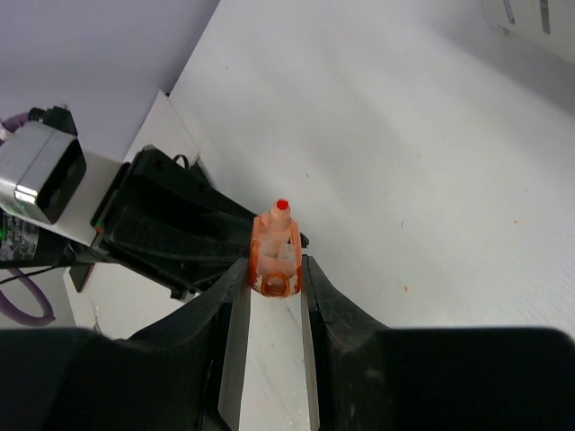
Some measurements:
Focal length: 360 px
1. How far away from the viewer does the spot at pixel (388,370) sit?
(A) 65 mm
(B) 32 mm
B
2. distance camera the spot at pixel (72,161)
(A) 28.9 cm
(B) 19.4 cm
B
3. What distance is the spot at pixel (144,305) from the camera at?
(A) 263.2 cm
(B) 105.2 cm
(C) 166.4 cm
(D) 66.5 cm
D
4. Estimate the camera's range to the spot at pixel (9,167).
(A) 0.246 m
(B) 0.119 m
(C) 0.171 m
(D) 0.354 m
C
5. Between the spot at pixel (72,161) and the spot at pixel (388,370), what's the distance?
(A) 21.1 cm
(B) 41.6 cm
A
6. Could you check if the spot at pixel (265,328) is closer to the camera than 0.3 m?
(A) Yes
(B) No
B
